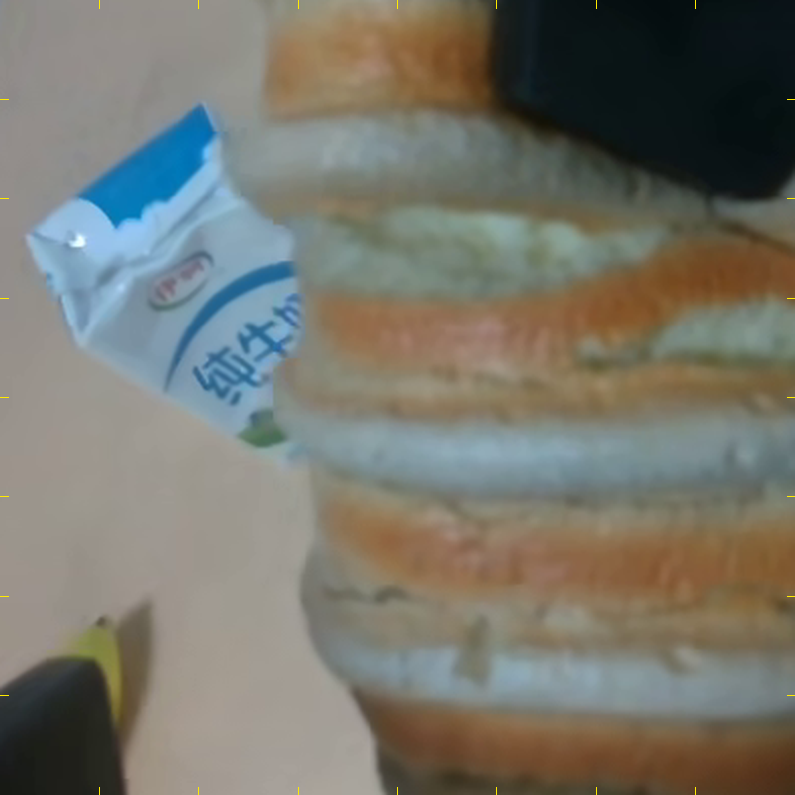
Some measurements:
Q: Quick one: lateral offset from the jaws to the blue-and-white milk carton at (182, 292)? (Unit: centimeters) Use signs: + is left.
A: +11.2
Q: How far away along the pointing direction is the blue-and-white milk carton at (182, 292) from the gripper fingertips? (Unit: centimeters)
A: 23.2
